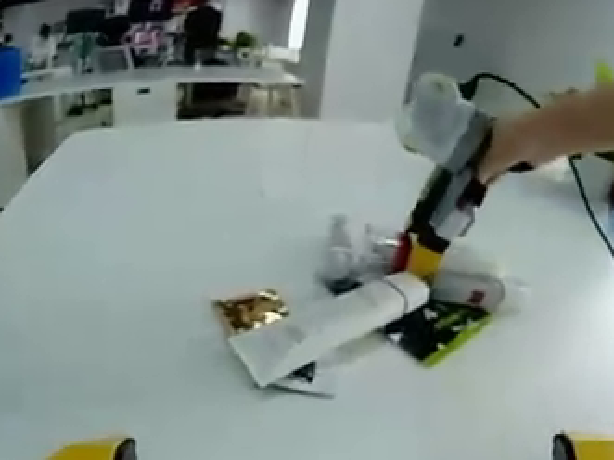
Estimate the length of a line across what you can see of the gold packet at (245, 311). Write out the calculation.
Actual span ≈ 6.4 cm
Opposite edges: (219, 318), (284, 302)
Span in pixels = √((284 − 219)² + (318 − 302)²) = 67 px
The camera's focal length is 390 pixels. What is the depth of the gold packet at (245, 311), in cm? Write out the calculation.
Depth = focal length × actual span / span in pixels = 390 × 6.4 / 67 = 37.3 cm
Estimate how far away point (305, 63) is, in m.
2.776
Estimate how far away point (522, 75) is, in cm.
236.1
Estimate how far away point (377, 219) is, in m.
0.567
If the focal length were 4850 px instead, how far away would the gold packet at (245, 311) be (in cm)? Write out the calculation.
Depth = focal length × actual span / span in pixels = 4850 × 6.4 / 67 = 463.3 cm
